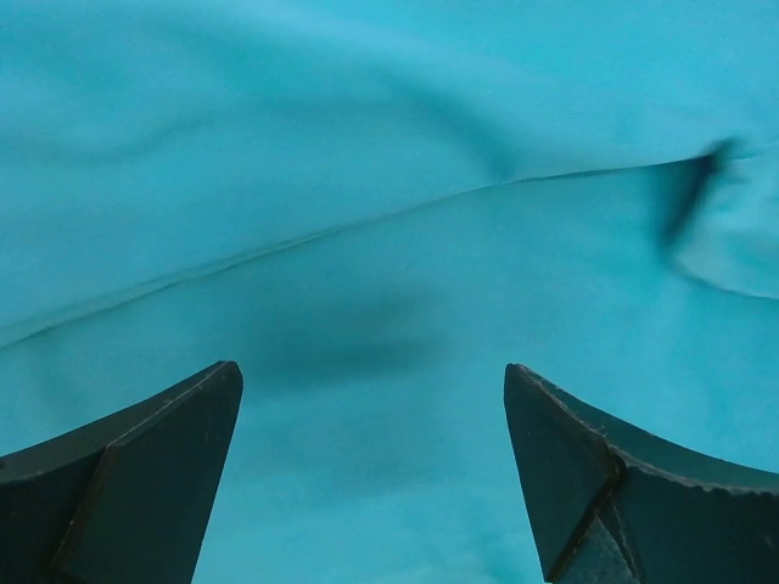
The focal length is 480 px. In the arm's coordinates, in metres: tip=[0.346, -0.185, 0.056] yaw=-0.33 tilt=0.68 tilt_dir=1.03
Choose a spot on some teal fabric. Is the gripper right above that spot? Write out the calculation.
Teal fabric: pixel (309, 194)
Spot straight below the gripper: (356, 336)
Error right in the picture ≈ -0.018 m
Error up in the picture ≈ 0.056 m
Picture right, in the arm's axes = (cos(yaw), sin(yaw)) = (cos(-0.33), sin(-0.33)) = (0.946, -0.324)
Picture up, in the arm's axes = (-sin(yaw), cos(yaw)) = (0.324, 0.946)
Move = error right * picture right + error up * picture up = -0.018 * (0.946, -0.324) + 0.056 * (0.324, 0.946) = (0.001, 0.059) m
New position = tip + move = (0.346, -0.185) + (0.001, 0.059) = (0.347, -0.126) m
Length of the move = sqrt(0.001^2 + 0.059^2) = 0.059 m
Lined up (within 0.02 m)? 0.059 >= 0.02, so no
